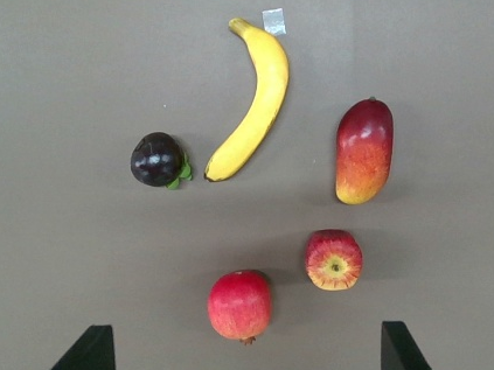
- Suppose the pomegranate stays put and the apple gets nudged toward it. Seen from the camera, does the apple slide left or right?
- Left.
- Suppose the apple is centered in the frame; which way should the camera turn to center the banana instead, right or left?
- Left.
